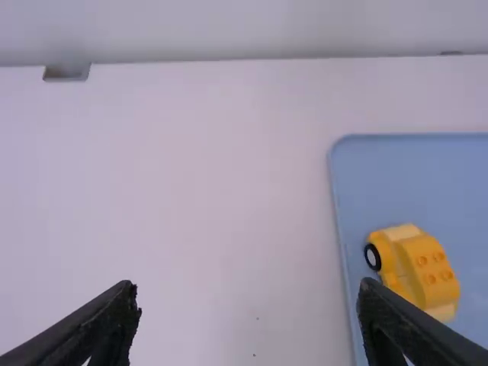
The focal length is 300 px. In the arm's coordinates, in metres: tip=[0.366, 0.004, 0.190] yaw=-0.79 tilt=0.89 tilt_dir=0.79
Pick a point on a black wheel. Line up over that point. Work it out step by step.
Black wheel: pixel (373, 257)
Going straight down, the gripper lands at: (250, 317)
Gap right in the picture ≈ 0.128 m
Gap up in the picture ≈ 0.055 m
Picture right, in the arm's axes = (cos(yaw), sin(yaw)) = (cos(-0.79), sin(-0.79)) = (0.704, -0.710)
Picture up, in the arm's axes = (-sin(yaw), cos(yaw)) = (0.710, 0.704)
Move = gap right × picture right + gap up × picture up = 0.128 × (0.704, -0.710) + 0.055 × (0.710, 0.704) = (0.129, -0.052) m
Target = tip + move = (0.366, 0.004) + (0.129, -0.052) = (0.495, -0.048) m
Length of the move = √(0.129² + (-0.052)²) = 0.139 m
Lined up before the move (within 0.02 m)? 0.139 ≥ 0.02, so no
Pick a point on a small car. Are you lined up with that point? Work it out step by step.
Small car: pixel (404, 260)
Going straight down, the gripper lands at: (250, 317)
Gap right in the picture ≈ 0.143 m
Gap up in the picture ≈ 0.045 m
Picture right, in the arm's axes = (cos(yaw), sin(yaw)) = (cos(-0.79), sin(-0.79)) = (0.704, -0.710)
Picture up, in the arm's axes = (-sin(yaw), cos(yaw)) = (0.710, 0.704)
Move = gap right × picture right + gap up × picture up = 0.143 × (0.704, -0.710) + 0.045 × (0.710, 0.704) = (0.133, -0.070) m
Target = tip + move = (0.366, 0.004) + (0.133, -0.070) = (0.499, -0.066) m
Length of the move = √(0.133² + (-0.070)²) = 0.150 m
Lined up (within 0.02 m)? 0.150 ≥ 0.02, so no
